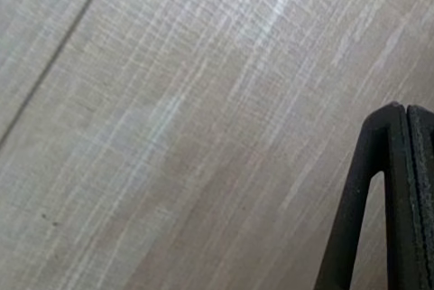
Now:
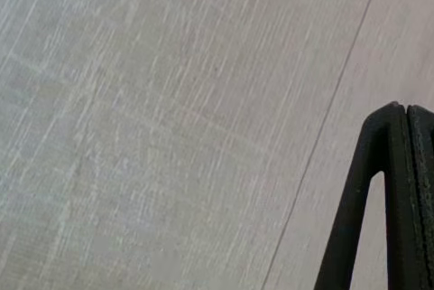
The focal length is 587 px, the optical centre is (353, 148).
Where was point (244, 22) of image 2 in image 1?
out of view
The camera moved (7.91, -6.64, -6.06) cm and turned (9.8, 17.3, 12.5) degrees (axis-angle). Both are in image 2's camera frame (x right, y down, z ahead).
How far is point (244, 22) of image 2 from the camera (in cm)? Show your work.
In image 1: out of view, so can't triangulate
Depth: about 27.2 cm
